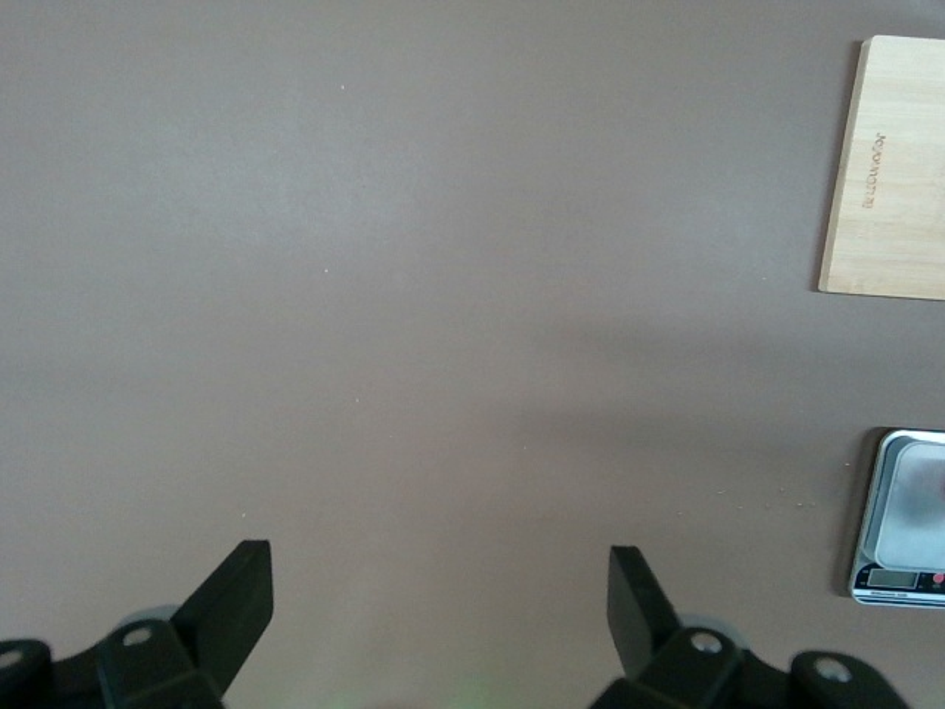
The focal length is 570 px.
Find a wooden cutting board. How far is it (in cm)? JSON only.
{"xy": [888, 214], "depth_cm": 57.1}
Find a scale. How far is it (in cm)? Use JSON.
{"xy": [901, 547], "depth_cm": 60.2}
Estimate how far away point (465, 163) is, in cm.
56.3
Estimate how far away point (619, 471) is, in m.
0.62
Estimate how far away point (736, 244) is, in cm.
58.1
